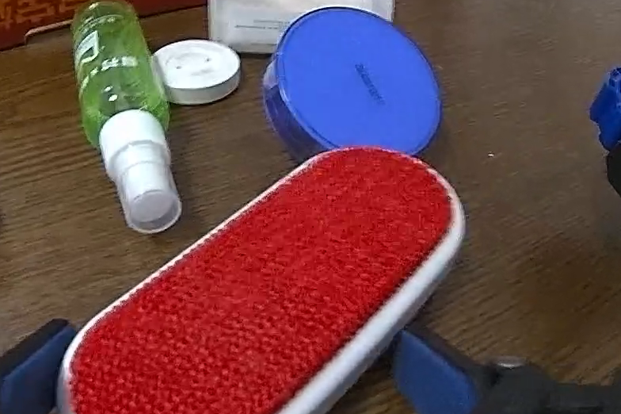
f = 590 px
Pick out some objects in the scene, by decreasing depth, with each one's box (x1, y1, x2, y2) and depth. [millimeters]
white round cap: [153, 40, 241, 105], 249 mm
blue round lid: [272, 8, 441, 155], 206 mm
white round cap: [99, 109, 181, 234], 187 mm

